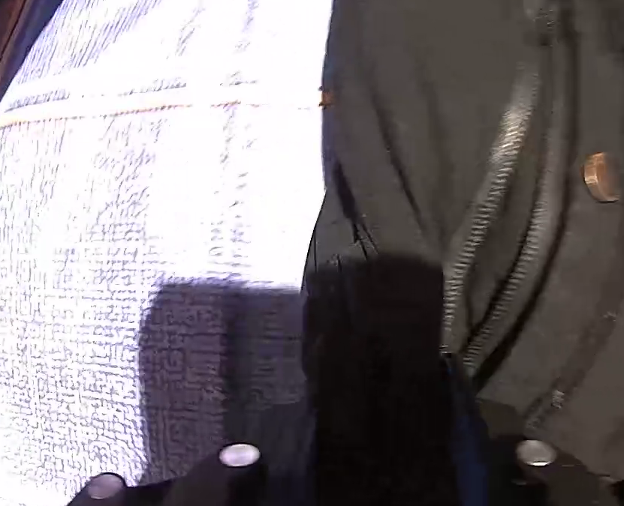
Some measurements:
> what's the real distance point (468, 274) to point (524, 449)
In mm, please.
54 mm
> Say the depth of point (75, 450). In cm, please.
14 cm
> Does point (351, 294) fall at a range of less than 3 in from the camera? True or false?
False
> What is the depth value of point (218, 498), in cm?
7 cm
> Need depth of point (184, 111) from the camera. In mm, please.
155 mm
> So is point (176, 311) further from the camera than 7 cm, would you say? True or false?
True
